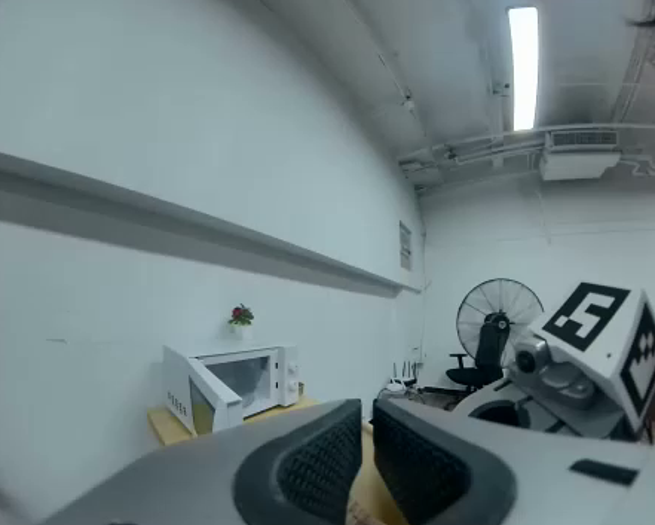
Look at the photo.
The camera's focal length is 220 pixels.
Depth reading at point (364, 308), in feet? Round it. Use a full sentence. Point (364, 308) has a depth from the camera of 7 ft.
distance from point (220, 295) to the floor fan at pixel (498, 316), in feet? Round it. Use a full sentence. The estimated distance from the floor fan at pixel (498, 316) to point (220, 295) is 7 ft.
What's the camera depth reading for the floor fan at pixel (498, 316), in feet? Round it. Use a full sentence. The range from the camera to the floor fan at pixel (498, 316) is 5 ft.
Which one is more distant from the lens: point (238, 256) or point (407, 274)? Use a full sentence. In this photo, of point (238, 256) and point (407, 274), the more distant one is point (407, 274).
the depth at point (220, 295), in feet? Round it. Use a full sentence. Along the camera's viewing axis, point (220, 295) is 3 ft out.
Order point (553, 225) and point (320, 115) by distance to the camera: which is closest? Use a full sentence. Of the two, point (553, 225) and point (320, 115), the one nearest the camera is point (320, 115).
What's the camera's distance to point (465, 122), in feet? Round it. Use a full sentence. The depth of point (465, 122) is 7 ft.
